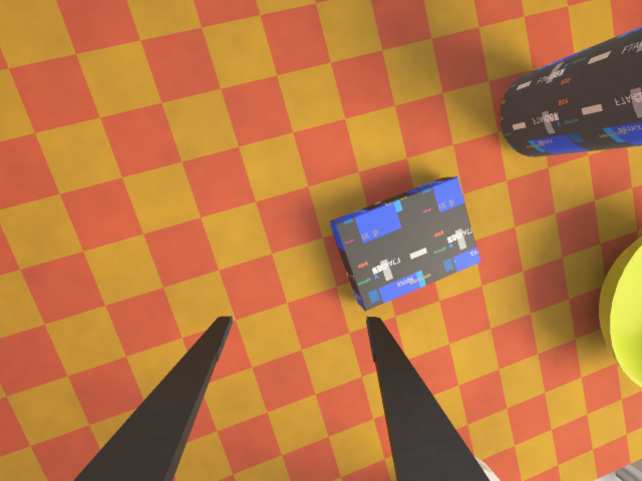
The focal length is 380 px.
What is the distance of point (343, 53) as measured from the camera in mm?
268

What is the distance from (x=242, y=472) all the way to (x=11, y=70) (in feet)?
1.053

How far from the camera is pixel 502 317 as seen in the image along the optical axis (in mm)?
324

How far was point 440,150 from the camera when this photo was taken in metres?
0.293

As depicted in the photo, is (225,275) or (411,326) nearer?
(225,275)

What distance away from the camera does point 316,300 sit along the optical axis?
0.289 m

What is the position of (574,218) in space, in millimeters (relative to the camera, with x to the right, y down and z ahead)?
(219, -19, 325)

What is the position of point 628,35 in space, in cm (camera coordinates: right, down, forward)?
(16.7, -11.1, 20.4)

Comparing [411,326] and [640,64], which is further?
[411,326]

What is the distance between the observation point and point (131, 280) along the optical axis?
0.858ft

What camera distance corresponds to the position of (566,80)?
0.233 meters

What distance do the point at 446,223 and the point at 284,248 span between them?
0.122 metres

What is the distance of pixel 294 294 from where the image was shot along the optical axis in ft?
0.936

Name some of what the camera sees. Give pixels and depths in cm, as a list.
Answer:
- box [405, 242]: 27.4 cm
- can [635, 87]: 19.2 cm

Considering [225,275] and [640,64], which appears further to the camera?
[225,275]

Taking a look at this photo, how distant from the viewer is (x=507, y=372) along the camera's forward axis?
1.091 ft

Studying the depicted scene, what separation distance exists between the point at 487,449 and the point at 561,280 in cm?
16.6

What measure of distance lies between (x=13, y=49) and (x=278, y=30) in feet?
0.535
